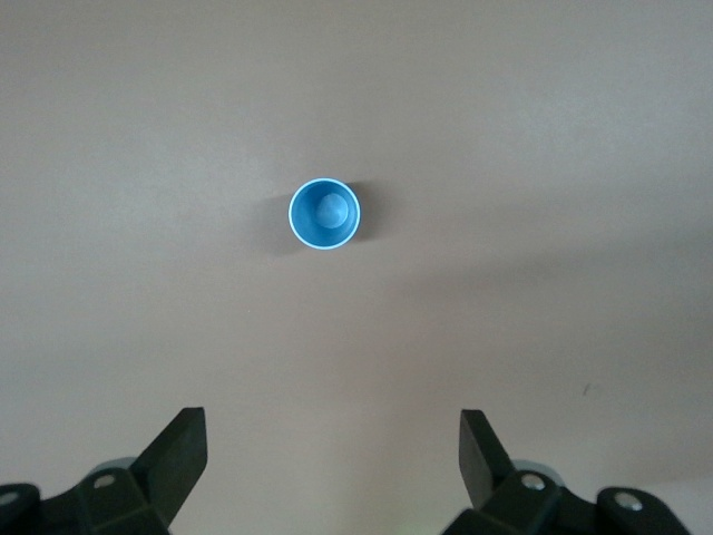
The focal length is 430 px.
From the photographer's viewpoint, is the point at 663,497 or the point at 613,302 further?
the point at 663,497

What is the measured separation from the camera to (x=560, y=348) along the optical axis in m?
0.61

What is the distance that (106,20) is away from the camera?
0.53 meters

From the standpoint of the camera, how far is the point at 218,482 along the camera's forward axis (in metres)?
0.64

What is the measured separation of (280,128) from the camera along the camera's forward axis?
1.816 ft

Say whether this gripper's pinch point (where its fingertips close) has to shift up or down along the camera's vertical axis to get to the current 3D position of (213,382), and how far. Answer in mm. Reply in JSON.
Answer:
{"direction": "down", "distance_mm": 95}

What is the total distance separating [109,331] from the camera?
59.8 cm

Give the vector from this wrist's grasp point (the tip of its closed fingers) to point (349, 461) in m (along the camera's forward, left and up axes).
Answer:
(0.472, 0.006, -0.218)

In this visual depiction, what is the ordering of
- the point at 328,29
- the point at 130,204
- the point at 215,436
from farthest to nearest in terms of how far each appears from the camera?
the point at 215,436, the point at 130,204, the point at 328,29

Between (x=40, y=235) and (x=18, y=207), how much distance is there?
44 mm

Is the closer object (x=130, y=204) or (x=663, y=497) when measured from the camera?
(x=130, y=204)

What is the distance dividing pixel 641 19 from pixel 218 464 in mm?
826

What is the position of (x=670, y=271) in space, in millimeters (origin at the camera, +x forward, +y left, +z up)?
(590, -428, 1)

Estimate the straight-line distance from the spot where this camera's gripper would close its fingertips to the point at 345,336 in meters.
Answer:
0.44

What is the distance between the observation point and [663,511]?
0.09 meters

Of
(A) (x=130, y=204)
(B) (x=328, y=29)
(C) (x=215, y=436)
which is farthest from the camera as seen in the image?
(C) (x=215, y=436)

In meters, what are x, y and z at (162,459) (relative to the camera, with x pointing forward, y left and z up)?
(0.119, 0.055, -0.052)

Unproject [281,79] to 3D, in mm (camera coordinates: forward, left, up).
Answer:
(543, 99, 243)

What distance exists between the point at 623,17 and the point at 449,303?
1.379 feet

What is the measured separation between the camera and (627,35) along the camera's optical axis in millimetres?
538

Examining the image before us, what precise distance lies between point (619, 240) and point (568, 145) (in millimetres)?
148

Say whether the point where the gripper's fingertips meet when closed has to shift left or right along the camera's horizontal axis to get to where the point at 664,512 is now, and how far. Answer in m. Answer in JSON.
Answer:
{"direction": "right", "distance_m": 0.077}

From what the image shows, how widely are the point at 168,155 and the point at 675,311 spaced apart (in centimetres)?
72.3

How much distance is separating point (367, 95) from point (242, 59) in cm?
16.3

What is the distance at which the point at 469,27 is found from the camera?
535 mm

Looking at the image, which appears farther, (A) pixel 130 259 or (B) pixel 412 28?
(A) pixel 130 259

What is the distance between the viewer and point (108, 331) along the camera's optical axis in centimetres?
59.8
